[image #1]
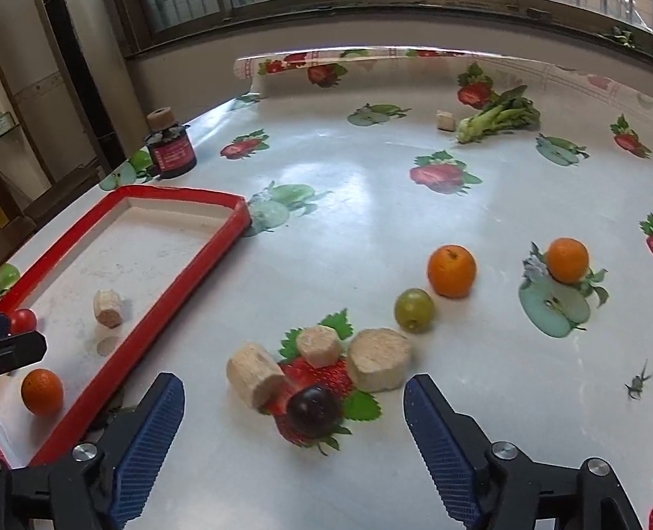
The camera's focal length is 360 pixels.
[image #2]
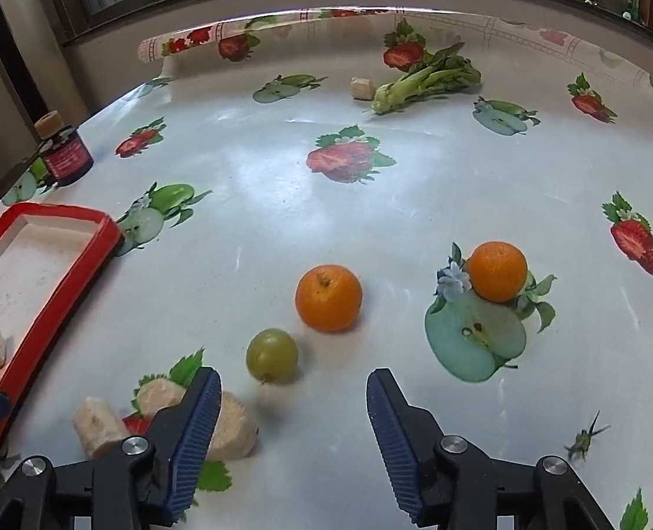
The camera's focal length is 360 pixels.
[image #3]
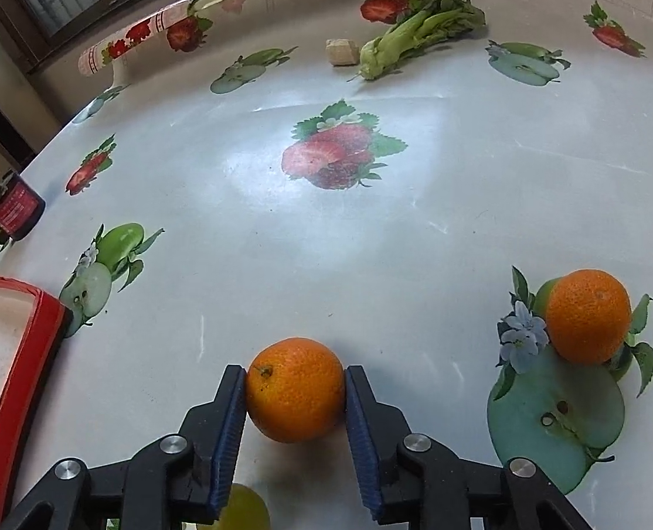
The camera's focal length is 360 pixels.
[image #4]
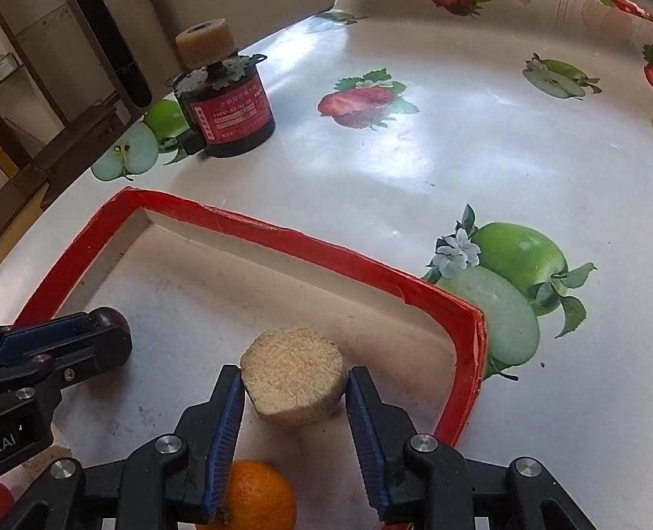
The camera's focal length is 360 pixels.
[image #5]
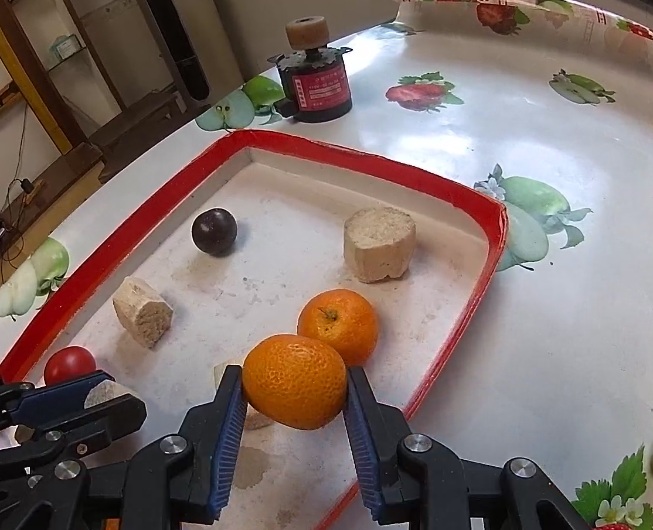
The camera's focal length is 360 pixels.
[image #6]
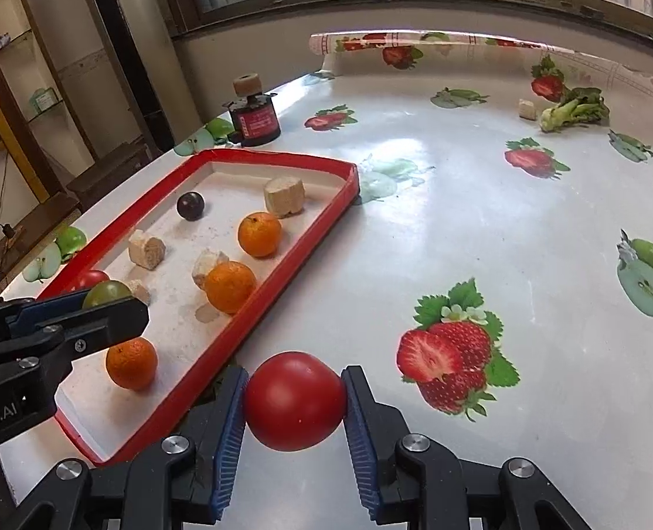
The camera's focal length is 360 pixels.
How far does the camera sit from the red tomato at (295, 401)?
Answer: 4.0 inches
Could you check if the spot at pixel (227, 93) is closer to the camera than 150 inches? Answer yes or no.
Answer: yes
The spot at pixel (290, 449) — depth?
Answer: 4.1 inches
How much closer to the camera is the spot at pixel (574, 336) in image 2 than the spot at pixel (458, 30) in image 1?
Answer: 32.7 inches
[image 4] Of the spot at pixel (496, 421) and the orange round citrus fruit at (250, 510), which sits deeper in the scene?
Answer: the spot at pixel (496, 421)
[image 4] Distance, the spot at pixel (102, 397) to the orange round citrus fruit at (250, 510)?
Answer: 4.1 inches
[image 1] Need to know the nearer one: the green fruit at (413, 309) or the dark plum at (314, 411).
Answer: the dark plum
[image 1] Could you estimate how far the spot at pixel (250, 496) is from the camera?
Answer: 6.3 inches
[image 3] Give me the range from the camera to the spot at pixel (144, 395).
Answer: 5.8 inches
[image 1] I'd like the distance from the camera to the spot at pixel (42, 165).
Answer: 60.4 inches
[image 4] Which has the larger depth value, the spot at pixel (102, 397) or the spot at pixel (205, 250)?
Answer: the spot at pixel (205, 250)
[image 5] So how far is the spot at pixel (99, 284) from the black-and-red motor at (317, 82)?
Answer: 9.1 inches
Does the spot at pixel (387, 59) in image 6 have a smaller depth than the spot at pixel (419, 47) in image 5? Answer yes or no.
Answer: no
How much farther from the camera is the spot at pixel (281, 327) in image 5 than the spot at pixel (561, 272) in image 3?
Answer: 1.7 inches
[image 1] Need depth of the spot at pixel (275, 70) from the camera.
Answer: 21.3 inches
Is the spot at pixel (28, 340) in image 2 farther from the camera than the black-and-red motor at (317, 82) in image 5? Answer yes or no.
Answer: no
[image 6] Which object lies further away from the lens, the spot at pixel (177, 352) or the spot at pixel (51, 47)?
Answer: the spot at pixel (51, 47)
